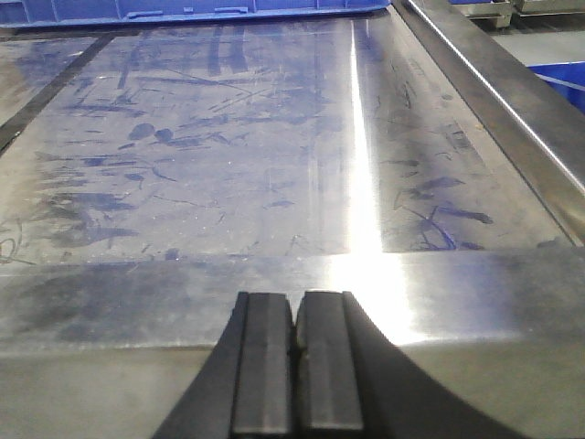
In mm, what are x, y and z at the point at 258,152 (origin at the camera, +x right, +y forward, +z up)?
(-20, 266, 31)

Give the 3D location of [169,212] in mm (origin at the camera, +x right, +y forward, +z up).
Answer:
(-60, 221, -4)

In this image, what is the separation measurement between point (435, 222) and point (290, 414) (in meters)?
0.152

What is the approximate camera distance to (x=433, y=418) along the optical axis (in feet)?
0.213

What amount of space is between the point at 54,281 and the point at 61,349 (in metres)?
0.031

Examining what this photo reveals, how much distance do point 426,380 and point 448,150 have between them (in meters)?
0.202

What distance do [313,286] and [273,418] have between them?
76 mm

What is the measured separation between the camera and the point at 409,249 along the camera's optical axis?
0.635ft

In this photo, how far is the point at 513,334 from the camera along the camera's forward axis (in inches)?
4.92

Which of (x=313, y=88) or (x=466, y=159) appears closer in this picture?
(x=466, y=159)

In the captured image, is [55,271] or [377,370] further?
[55,271]

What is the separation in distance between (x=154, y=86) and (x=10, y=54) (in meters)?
0.179

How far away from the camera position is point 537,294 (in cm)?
13.7

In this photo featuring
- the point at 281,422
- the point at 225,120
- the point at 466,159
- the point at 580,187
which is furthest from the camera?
the point at 225,120

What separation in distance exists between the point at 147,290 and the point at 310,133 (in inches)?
6.53

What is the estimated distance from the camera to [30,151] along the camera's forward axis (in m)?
0.274

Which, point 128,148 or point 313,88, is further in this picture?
point 313,88

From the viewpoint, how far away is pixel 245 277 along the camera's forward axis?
148mm

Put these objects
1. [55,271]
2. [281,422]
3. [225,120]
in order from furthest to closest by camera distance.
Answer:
1. [225,120]
2. [55,271]
3. [281,422]

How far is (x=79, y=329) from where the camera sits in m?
0.132

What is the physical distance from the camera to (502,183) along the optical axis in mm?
227

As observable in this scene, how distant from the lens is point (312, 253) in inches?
7.73

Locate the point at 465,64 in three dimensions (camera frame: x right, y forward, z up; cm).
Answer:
(12.1, 31.7, 9.9)
